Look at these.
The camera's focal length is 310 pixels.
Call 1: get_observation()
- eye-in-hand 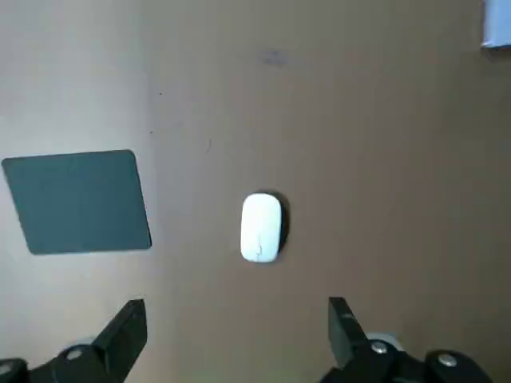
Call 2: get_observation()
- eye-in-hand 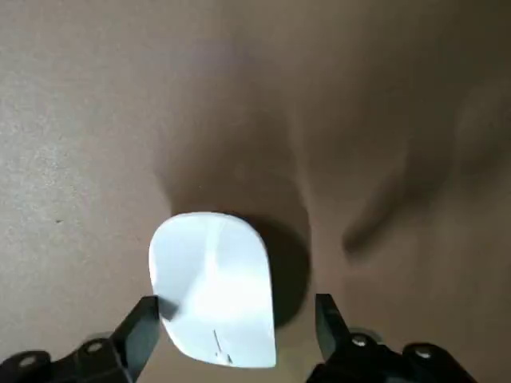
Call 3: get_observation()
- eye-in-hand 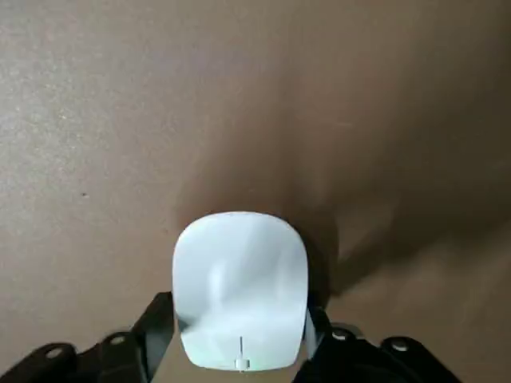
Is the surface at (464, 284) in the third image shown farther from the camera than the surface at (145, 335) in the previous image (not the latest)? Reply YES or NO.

YES

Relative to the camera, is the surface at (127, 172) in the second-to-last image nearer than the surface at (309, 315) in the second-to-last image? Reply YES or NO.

YES

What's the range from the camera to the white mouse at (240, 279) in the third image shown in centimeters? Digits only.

12.9

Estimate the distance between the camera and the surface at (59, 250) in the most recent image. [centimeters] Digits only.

14.3

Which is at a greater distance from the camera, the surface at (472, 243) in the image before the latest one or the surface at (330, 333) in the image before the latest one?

surface at (472, 243) in the image before the latest one

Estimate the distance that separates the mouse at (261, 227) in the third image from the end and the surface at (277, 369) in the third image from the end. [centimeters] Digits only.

29.6

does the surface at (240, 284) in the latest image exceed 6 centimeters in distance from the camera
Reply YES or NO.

YES

